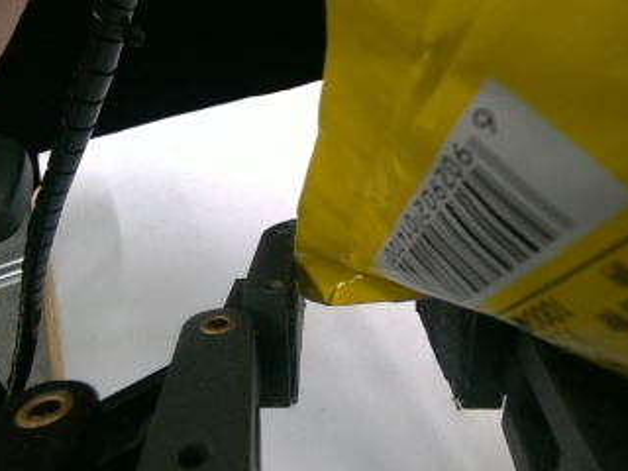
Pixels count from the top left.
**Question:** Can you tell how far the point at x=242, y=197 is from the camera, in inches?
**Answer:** 11.9 inches

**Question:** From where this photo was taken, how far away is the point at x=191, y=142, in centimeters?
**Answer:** 34.5 centimeters

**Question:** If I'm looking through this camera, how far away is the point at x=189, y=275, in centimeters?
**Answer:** 25.9 centimeters

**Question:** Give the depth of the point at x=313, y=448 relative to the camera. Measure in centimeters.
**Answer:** 19.3 centimeters

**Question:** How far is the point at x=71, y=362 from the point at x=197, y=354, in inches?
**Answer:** 7.9 inches

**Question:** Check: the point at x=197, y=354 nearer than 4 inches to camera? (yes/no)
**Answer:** Yes

